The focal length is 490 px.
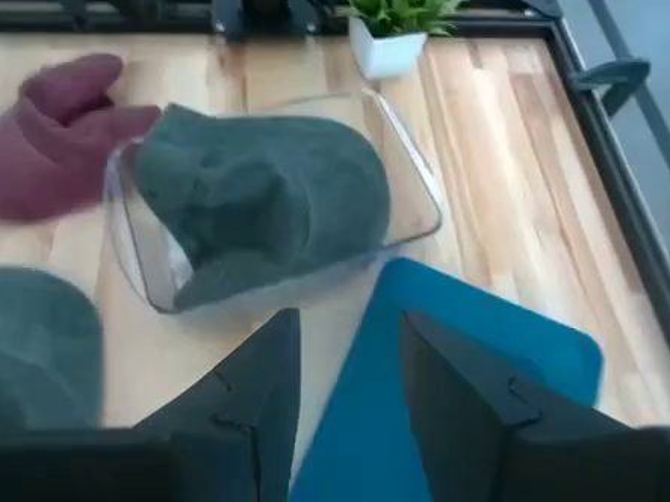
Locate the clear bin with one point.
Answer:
[132, 236]

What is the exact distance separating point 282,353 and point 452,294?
351 millimetres

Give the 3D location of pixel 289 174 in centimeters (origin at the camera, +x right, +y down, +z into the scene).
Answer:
(-3.5, -5.8, 37.2)

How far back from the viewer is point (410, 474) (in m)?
0.396

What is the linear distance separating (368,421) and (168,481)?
1.300ft

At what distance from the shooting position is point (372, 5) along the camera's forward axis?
49.2cm

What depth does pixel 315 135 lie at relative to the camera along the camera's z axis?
16.10 inches

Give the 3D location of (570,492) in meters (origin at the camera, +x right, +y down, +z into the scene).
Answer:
(0.024, 0.025, 0.052)

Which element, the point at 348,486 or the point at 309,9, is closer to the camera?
the point at 348,486

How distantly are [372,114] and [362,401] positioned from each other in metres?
0.315

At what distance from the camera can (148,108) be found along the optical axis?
1.500 ft

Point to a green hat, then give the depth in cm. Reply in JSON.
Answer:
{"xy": [260, 198], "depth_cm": 36.9}

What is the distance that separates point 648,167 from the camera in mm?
1717

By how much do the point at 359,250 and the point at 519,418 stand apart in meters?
0.361

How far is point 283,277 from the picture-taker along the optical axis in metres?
0.381

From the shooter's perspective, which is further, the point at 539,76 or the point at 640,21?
the point at 640,21

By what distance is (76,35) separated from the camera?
0.557m

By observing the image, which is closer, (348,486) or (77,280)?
(348,486)

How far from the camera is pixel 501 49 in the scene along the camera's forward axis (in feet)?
2.066
